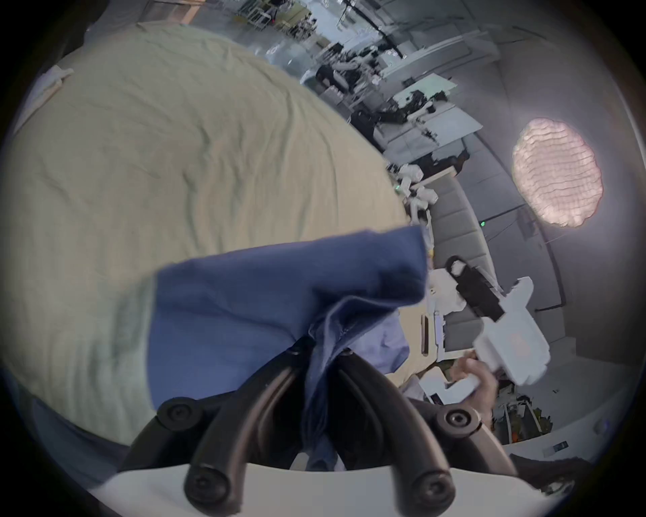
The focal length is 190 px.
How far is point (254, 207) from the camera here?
0.881 ft

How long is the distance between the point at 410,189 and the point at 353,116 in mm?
1885

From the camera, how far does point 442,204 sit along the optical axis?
1048mm

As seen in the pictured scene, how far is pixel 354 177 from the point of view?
58.7cm

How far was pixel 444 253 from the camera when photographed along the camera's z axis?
3.194 ft

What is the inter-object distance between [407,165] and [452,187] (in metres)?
0.401

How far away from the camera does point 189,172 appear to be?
201mm

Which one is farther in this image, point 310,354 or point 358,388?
point 310,354

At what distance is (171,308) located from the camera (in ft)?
0.493

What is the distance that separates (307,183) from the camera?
1.270ft

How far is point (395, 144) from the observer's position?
286.0cm

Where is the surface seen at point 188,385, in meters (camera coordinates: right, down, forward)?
(-0.137, 0.129, 0.133)

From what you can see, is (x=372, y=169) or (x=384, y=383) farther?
(x=372, y=169)

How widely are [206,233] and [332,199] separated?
0.307m

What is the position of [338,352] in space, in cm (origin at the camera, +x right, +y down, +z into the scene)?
(0.8, 4.7, 8.9)

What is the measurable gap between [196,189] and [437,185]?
1379 mm

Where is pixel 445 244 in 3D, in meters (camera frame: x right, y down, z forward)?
(0.726, -0.089, 0.981)

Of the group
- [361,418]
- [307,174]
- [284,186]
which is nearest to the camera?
[361,418]

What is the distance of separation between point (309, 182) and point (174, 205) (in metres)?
0.280

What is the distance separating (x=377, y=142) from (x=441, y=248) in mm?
2022

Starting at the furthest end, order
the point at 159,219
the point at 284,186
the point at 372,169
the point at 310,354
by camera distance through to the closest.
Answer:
1. the point at 372,169
2. the point at 284,186
3. the point at 159,219
4. the point at 310,354

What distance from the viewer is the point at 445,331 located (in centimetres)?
83.6

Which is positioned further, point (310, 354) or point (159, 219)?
point (159, 219)
